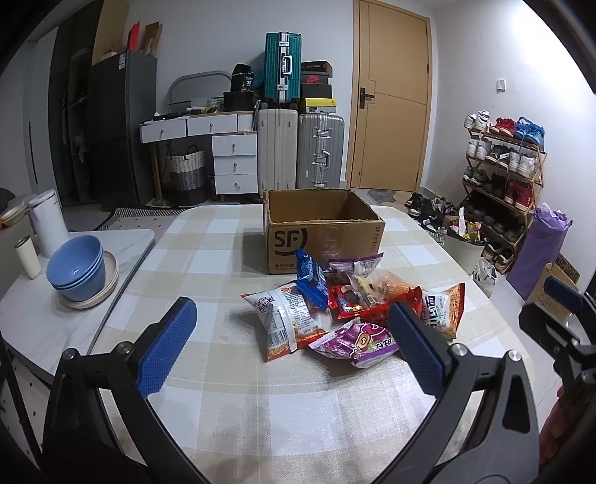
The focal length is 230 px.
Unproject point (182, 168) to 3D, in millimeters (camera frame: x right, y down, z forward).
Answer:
(-1016, -596, 1883)

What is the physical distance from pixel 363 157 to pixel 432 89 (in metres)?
1.345

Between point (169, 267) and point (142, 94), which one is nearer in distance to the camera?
point (169, 267)

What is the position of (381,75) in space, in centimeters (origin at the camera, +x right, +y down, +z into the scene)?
(95.8, -170.8, 190.5)

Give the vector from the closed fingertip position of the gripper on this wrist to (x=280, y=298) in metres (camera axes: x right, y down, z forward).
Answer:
(-0.017, 0.056, 0.180)

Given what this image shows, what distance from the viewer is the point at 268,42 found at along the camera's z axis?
4.768 ft

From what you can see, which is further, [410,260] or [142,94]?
[142,94]

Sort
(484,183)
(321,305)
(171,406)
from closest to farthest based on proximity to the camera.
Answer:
1. (171,406)
2. (321,305)
3. (484,183)

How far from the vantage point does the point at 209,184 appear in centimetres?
215.5

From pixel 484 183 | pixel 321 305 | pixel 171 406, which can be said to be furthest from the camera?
pixel 484 183

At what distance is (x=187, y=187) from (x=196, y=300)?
1897 millimetres

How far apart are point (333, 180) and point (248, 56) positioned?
1576 mm

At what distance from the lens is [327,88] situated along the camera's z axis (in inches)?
66.35

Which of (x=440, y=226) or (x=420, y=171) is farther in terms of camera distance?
(x=420, y=171)

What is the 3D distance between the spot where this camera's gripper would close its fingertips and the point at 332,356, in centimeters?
20.0

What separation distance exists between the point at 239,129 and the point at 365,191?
5.032 ft

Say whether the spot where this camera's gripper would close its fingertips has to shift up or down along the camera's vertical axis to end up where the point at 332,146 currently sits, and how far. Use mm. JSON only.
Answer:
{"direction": "up", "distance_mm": 765}

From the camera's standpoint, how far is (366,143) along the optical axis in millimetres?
2296

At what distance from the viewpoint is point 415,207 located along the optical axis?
2081 millimetres

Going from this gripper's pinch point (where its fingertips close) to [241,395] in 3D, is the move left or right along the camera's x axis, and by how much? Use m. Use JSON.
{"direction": "left", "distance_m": 0.064}

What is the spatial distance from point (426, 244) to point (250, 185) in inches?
67.47

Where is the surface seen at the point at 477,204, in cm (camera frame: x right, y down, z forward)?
(167.7, -25.9, 156.8)

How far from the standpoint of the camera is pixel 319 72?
1.654 meters

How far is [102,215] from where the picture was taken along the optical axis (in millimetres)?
1811

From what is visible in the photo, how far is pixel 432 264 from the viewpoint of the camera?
0.469m

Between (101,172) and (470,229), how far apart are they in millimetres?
3446

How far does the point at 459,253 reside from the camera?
38.99 inches
